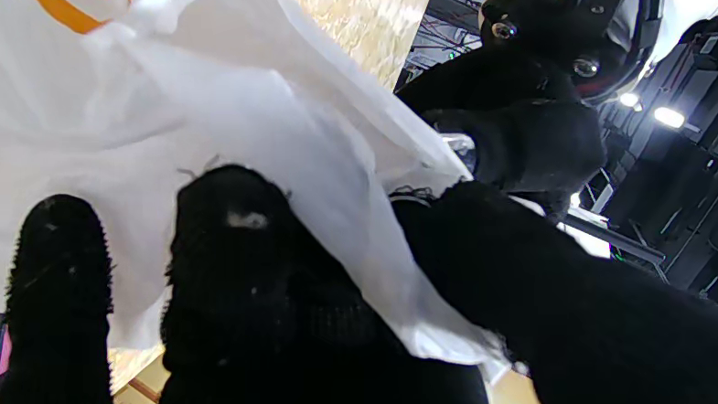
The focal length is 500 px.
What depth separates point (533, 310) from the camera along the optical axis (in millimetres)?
70

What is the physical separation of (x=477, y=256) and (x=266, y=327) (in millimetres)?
35

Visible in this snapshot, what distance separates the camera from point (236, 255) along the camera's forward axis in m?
0.077

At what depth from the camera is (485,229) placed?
8.2 cm

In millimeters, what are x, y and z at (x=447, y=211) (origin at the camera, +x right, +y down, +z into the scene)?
(15, 2, 88)

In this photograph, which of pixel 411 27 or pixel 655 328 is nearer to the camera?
pixel 655 328

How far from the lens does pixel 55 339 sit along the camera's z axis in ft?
0.337

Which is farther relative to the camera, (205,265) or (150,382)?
(150,382)

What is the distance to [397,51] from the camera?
2.730 ft

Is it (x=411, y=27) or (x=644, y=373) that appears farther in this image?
(x=411, y=27)

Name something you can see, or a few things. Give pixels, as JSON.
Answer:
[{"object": "bag", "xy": [52, 69]}]

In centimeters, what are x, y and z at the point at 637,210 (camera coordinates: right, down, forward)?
(192.3, 5.8, 352.1)

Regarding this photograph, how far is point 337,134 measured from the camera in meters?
0.102

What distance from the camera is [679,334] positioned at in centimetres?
5.9

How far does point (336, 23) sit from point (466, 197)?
0.508 meters

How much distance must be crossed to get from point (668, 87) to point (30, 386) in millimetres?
4268

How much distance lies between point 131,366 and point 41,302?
464 mm

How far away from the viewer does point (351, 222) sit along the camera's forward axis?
0.306 feet
